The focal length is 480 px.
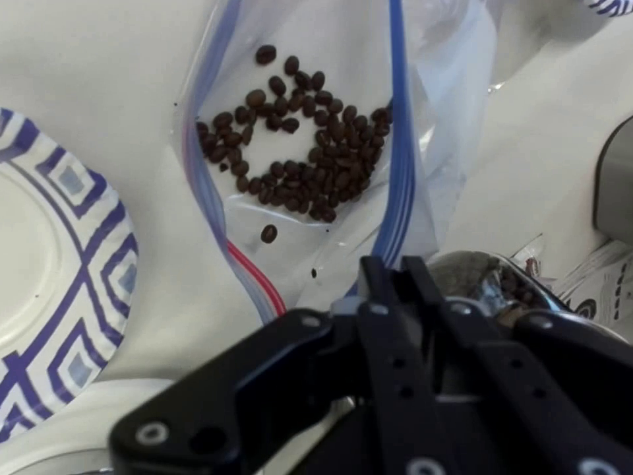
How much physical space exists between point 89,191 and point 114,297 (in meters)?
0.049

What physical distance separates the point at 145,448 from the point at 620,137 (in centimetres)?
46.0

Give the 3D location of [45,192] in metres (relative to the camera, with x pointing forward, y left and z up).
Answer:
(0.199, 0.113, 0.019)

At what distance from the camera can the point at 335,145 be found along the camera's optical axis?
0.912 feet

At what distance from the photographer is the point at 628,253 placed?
51.8 centimetres

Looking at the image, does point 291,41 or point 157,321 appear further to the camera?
point 157,321

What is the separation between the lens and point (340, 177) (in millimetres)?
281

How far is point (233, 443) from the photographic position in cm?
8.5

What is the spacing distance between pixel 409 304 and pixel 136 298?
16.1cm

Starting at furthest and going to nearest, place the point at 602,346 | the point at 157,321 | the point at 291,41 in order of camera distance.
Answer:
the point at 157,321 → the point at 291,41 → the point at 602,346

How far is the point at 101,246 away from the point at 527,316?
165mm

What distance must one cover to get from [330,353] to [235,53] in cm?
16.4

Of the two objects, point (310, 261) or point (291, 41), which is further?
point (310, 261)

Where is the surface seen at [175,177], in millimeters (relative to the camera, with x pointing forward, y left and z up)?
(237, 70, 30)

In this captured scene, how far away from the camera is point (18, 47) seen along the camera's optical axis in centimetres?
18.3

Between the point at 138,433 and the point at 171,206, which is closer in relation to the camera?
the point at 138,433

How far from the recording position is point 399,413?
0.081m

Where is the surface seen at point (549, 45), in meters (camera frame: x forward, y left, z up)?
(0.339, -0.160, 0.133)

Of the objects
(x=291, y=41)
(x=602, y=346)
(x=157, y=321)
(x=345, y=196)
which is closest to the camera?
(x=602, y=346)

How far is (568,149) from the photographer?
402mm

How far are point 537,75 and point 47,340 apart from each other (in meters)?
0.346

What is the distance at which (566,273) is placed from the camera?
1.562ft

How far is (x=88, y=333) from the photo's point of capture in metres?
0.212
